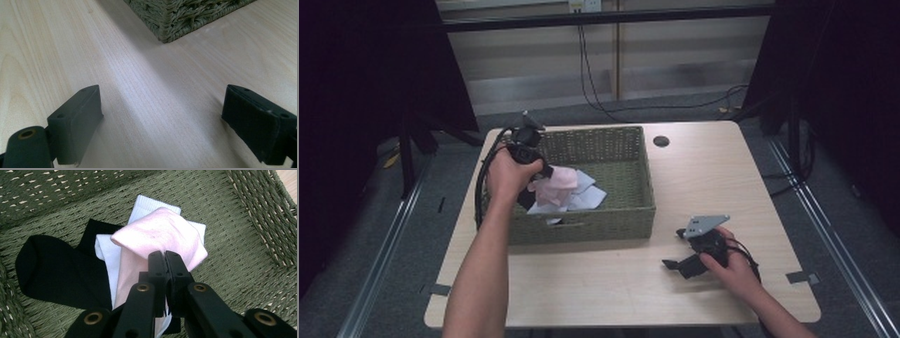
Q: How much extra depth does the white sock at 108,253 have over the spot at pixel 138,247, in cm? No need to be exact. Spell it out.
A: six centimetres
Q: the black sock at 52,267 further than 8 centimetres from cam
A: yes
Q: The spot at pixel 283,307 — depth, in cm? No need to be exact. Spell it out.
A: sixteen centimetres
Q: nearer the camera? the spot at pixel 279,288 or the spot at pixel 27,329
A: the spot at pixel 27,329
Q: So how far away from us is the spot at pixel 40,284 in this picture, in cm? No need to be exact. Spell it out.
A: nineteen centimetres
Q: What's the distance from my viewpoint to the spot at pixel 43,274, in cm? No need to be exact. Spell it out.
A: nineteen centimetres
